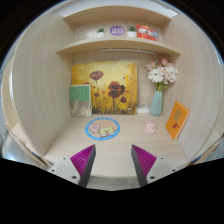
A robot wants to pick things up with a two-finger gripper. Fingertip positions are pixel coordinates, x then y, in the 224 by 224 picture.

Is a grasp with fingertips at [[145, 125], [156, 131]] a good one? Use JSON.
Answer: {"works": true}

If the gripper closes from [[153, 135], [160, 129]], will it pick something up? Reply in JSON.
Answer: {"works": false, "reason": "misses"}

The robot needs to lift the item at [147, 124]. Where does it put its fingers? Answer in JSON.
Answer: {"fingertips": [[144, 127], [156, 129]]}

